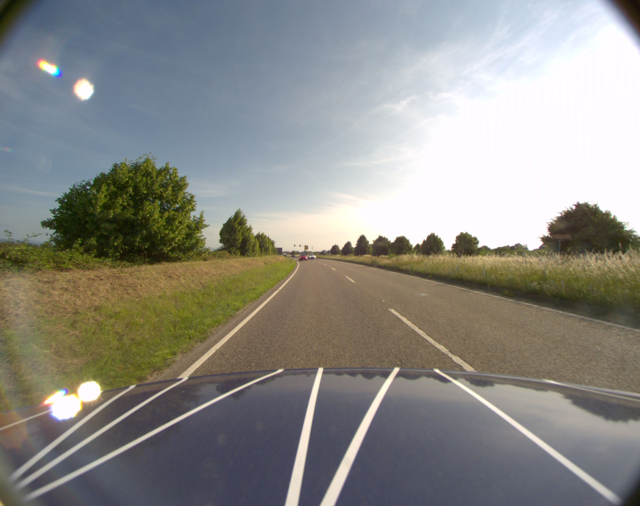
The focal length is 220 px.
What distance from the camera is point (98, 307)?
430 centimetres

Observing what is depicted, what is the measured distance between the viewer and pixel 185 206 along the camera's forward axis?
1100 centimetres

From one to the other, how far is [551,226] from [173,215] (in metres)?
33.4

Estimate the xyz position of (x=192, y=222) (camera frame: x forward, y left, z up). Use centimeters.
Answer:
(1184, 678, 175)

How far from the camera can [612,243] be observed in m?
20.7

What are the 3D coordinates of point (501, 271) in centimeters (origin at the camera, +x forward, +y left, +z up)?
(1003, -803, -69)

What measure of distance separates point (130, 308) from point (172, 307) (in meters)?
0.97

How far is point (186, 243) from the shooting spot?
422 inches

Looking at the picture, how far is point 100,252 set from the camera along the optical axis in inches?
343

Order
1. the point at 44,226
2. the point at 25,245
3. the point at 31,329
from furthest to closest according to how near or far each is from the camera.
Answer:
the point at 44,226
the point at 25,245
the point at 31,329

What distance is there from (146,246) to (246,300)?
5707 millimetres

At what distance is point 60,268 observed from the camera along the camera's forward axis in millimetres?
6364

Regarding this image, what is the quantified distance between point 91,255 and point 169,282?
4.39 metres

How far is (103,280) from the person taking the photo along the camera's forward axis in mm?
5188

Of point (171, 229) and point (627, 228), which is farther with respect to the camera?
point (627, 228)

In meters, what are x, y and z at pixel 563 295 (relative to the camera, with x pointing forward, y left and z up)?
(5.94, -6.41, -1.05)

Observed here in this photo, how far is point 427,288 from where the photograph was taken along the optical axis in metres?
9.80

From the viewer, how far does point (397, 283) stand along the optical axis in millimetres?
11603

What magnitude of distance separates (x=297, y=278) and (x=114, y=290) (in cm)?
1105

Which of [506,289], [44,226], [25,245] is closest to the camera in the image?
[25,245]

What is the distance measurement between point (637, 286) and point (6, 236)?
16.3m

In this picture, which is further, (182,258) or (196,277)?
(182,258)

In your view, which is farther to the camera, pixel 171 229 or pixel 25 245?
pixel 171 229
